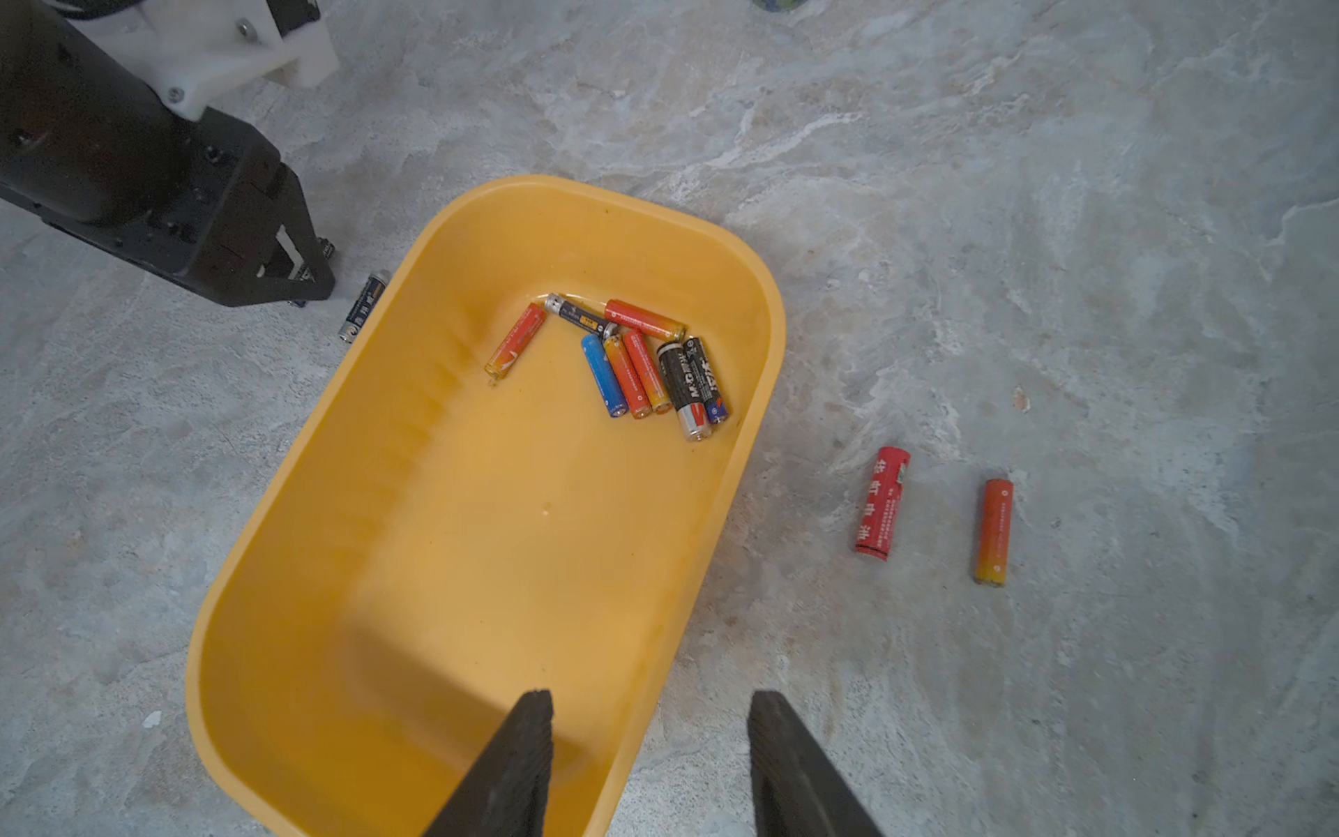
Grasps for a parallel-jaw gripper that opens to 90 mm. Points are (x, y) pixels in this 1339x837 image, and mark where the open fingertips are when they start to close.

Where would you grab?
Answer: [[951, 524], [1028, 543]]

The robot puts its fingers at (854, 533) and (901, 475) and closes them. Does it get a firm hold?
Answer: No

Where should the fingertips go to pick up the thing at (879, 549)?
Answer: [[840, 490], [917, 517]]

